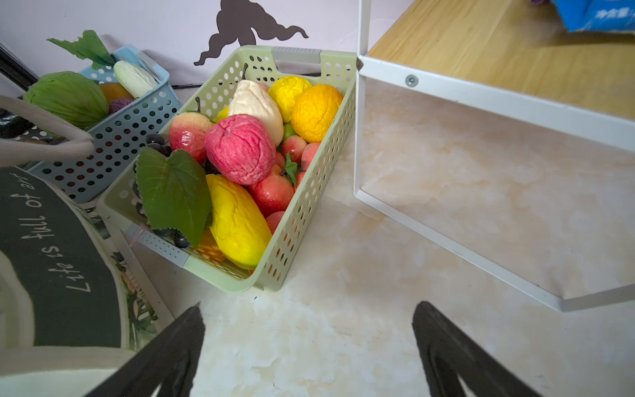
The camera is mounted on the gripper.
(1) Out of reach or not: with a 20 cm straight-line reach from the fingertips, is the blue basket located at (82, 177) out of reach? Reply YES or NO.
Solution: YES.
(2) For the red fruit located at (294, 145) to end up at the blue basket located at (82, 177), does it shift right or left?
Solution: Left.
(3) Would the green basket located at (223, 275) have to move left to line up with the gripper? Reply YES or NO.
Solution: NO.
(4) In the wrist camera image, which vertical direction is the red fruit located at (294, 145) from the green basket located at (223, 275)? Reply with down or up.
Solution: Up.
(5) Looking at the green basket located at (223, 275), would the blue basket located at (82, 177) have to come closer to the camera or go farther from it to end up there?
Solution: Closer.
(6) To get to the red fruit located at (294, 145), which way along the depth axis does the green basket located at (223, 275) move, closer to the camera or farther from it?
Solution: Farther.
